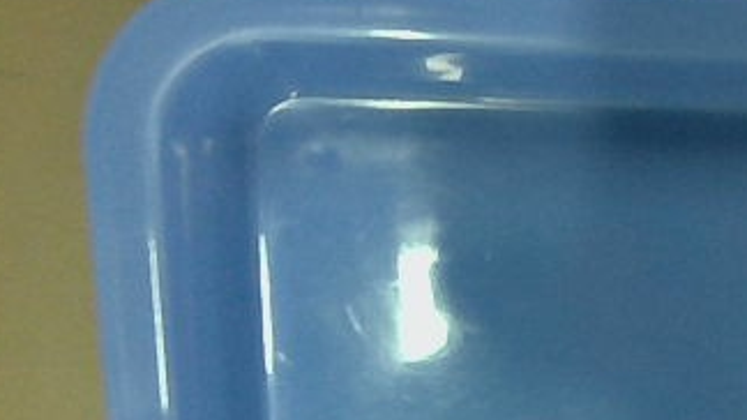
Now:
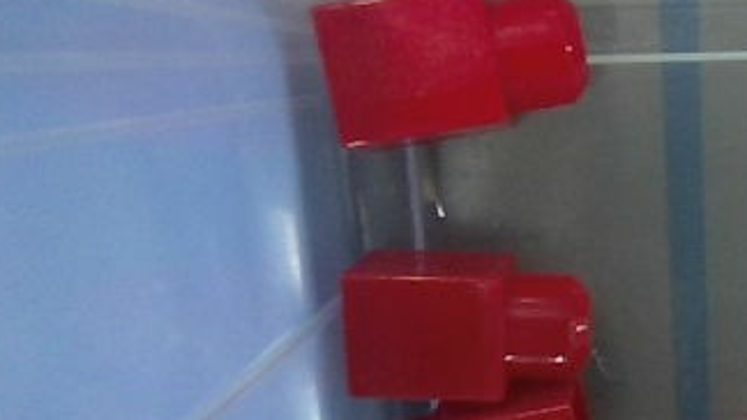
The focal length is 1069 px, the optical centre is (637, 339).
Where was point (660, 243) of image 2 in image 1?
out of view
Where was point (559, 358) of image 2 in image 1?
out of view
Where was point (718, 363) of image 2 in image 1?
out of view
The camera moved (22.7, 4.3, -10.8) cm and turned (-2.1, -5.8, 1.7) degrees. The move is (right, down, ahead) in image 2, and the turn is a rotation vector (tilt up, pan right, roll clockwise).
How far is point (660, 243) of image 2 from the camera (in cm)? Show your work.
In image 1: out of view, so can't triangulate
Depth ~ 36.4 cm
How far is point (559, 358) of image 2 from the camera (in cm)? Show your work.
In image 1: out of view, so can't triangulate
Depth ~ 33.2 cm
